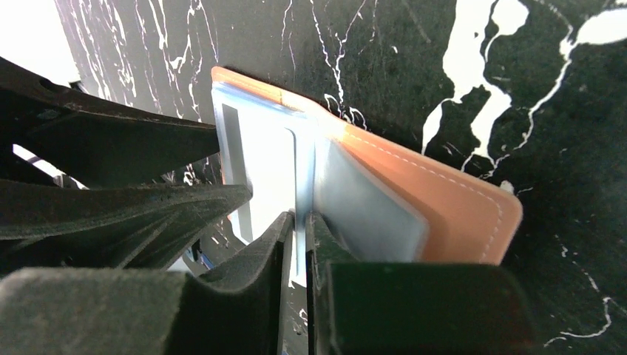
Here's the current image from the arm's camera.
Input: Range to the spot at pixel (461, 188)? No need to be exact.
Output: approximately 88 mm
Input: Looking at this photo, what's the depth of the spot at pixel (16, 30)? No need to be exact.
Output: approximately 449 mm
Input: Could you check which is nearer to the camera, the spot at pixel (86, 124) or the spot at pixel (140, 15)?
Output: the spot at pixel (86, 124)
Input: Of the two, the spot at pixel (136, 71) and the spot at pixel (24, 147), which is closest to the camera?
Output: the spot at pixel (24, 147)
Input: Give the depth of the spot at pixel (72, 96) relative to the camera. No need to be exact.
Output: approximately 137 mm
